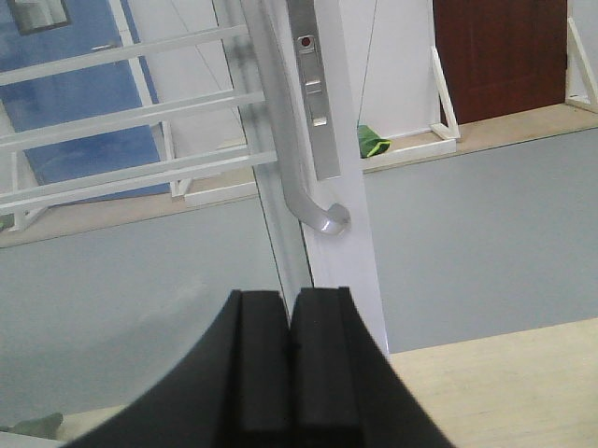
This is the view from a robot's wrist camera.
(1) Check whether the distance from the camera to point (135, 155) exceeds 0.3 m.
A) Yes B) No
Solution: A
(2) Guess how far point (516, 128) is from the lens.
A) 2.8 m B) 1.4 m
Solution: A
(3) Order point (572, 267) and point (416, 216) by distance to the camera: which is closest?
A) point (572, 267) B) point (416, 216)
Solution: A
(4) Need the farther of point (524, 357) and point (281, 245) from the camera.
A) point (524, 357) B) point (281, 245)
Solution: A
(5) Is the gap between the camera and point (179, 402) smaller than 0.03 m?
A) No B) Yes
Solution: A
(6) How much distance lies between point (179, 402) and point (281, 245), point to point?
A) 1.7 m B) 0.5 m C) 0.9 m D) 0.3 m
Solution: B
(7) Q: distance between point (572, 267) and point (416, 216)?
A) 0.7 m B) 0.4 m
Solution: A
